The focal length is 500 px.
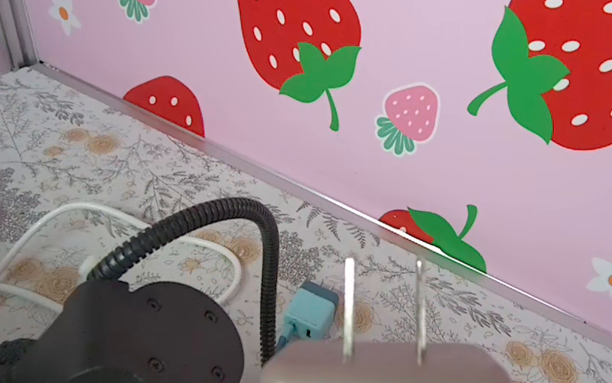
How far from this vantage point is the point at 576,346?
0.510 metres

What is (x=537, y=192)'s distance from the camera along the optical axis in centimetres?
51.4

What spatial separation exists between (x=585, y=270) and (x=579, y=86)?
0.671 feet

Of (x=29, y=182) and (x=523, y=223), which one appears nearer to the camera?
(x=523, y=223)

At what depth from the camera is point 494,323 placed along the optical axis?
0.527 meters

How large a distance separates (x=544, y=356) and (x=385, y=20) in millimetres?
373

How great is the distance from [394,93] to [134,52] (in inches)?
16.15

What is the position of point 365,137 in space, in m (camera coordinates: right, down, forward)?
(0.077, -0.063, 0.606)

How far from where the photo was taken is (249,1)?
60.6 cm

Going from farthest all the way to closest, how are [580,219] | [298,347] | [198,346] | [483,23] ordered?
[580,219]
[483,23]
[198,346]
[298,347]

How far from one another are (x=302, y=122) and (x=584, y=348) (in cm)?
41.4

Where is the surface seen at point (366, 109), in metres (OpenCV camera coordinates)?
(0.076, -0.093, 0.586)

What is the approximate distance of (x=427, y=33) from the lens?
499mm

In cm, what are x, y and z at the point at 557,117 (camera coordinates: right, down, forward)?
(25.5, -6.9, 46.4)

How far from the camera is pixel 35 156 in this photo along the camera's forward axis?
2.243 feet

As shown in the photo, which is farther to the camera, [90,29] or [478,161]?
[90,29]

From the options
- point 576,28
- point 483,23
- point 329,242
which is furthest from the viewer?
point 329,242

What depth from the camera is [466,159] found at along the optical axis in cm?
54.3

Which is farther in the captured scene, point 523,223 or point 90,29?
point 90,29

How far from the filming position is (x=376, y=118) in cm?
58.5

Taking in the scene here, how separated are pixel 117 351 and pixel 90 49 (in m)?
0.706

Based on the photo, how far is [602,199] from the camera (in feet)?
1.567

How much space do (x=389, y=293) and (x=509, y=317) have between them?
135mm
